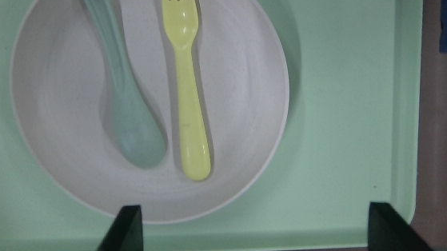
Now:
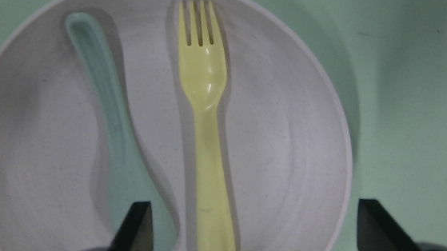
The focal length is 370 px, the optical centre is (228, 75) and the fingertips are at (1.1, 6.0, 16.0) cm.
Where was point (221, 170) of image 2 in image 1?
[196, 95]
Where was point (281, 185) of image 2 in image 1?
[242, 107]
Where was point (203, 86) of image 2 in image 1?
[180, 31]
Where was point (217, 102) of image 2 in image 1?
[191, 43]
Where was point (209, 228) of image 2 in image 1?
[189, 140]
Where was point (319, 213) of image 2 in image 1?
[269, 125]
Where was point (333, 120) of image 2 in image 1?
[276, 54]
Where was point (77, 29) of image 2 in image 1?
out of view
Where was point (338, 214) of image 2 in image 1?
[281, 123]
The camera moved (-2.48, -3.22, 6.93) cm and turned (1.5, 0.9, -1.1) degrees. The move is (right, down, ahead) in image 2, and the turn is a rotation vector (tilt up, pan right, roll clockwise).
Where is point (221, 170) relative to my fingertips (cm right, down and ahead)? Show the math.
Match in image 1: (196, 95)
Lens distortion: small
With the camera's turn undone = (196, 95) rotated by (-1.5, -0.9, 1.1) degrees = (190, 104)
Shift in y = 104 − 170 = -66 px
Pixels from centre = 104 − 75 = 29 px
Depth = (focal length × move down − pixels from centre × move ahead) ÷ shift = (370 × (-3.22) − 29 × 6.93) ÷ (-66) = (-1191.4 − 200.97) ÷ (-66) = -1392.37 ÷ (-66) = 21.1 cm
Right of the camera = (x − centre x) × depth ÷ focal length = (221 − 228) × 21.1 ÷ 370 = -0.4 cm
Down from the camera = (y − centre y) × depth ÷ focal length = (170 − 75) × 21.1 ÷ 370 = 5.4 cm
From the fingertips = (right, down, depth) − fingertips = (-0.4, 5.4, 21.1) − (1.1, 6.0, 16.0) = (-1.5, -0.6, 5.1) cm
Would the fingertips close on that exact spot? no
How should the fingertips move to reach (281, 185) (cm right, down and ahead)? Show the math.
Match in image 1: (242, 107)
Lens distortion: small
With the camera's turn undone = (242, 107) rotated by (-1.5, -0.9, 1.1) degrees = (236, 117)
Shift in y = 117 − 185 = -68 px
Pixels from centre = 117 − 75 = 42 px
Depth = (focal length × move down − pixels from centre × move ahead) ÷ shift = (370 × (-3.22) − 42 × 6.93) ÷ (-68) = (-1191.4 − 291.06) ÷ (-68) = -1482.46 ÷ (-68) = 21.8 cm
Right of the camera = (x − centre x) × depth ÷ focal length = (281 − 228) × 21.8 ÷ 370 = 3.1 cm
Down from the camera = (y − centre y) × depth ÷ focal length = (185 − 75) × 21.8 ÷ 370 = 6.5 cm
From the fingertips = (right, down, depth) − fingertips = (3.1, 6.5, 21.8) − (1.1, 6.0, 16.0) = (2.0, 0.5, 5.8) cm
Would the fingertips close on that exact spot? no
